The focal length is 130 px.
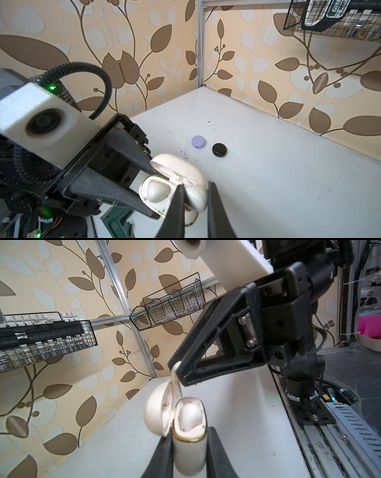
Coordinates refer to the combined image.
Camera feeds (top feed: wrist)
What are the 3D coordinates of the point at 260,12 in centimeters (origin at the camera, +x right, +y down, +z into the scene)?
(26.3, -39.3, 54.3)

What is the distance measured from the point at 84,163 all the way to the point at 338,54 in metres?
0.68

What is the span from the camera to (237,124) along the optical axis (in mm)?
579

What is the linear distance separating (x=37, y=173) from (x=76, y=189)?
0.164ft

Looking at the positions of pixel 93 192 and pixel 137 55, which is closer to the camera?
pixel 93 192

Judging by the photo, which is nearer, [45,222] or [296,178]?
[45,222]

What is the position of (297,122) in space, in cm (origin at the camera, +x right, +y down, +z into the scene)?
(45.1, 3.1, 59.2)

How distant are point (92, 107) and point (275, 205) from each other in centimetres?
70.9

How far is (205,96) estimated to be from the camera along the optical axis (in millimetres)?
781

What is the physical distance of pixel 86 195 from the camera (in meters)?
0.12

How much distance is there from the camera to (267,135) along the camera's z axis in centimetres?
52.7

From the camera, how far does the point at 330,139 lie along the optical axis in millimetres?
525

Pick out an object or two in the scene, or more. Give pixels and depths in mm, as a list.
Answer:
- case [144,197]: 111 mm

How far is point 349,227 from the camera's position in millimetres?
296

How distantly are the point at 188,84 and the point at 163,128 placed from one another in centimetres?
42.1

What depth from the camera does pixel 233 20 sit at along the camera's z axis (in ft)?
2.09

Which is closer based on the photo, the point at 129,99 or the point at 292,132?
the point at 292,132

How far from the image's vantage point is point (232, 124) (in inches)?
22.65
